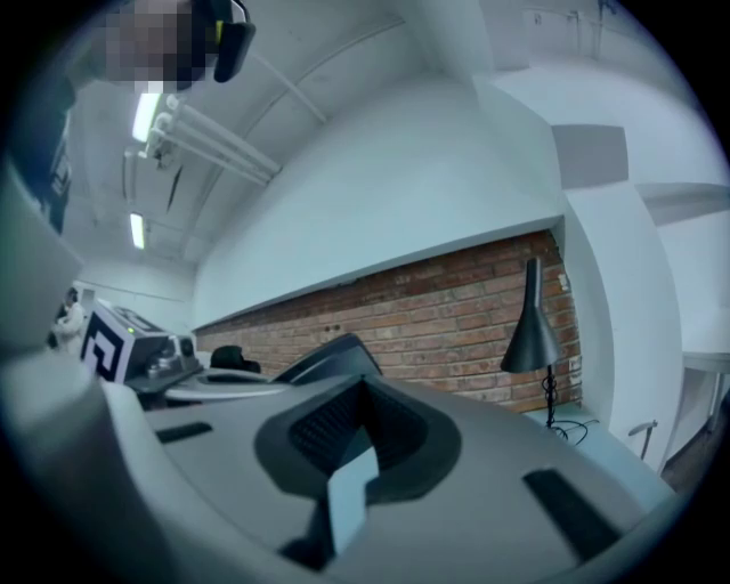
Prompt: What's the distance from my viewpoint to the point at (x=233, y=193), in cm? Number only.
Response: 174

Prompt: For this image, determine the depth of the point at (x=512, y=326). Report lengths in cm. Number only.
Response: 50

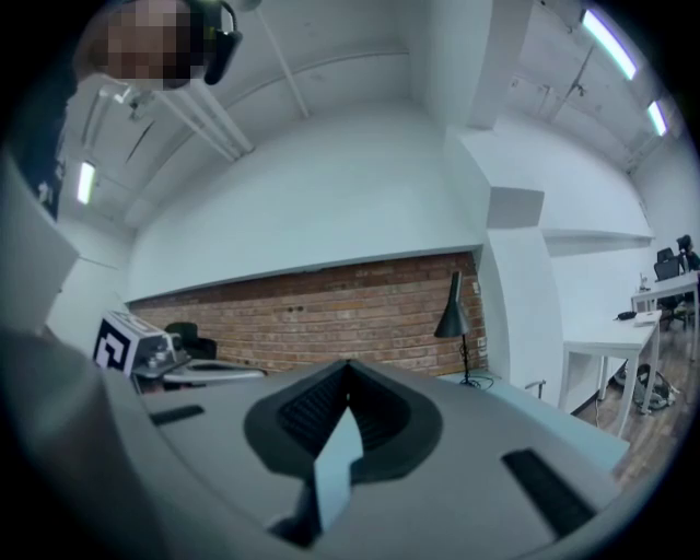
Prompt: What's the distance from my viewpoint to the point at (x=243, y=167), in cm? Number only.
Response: 119

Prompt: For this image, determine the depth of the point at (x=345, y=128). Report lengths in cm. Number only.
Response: 104

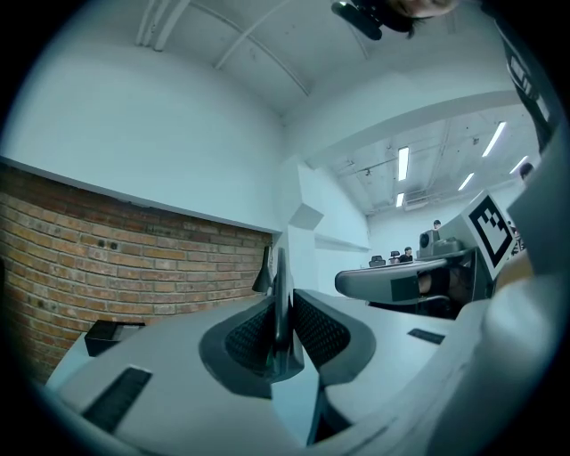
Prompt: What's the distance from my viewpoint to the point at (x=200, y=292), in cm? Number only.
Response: 64

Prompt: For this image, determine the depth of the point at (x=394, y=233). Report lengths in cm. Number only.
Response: 438

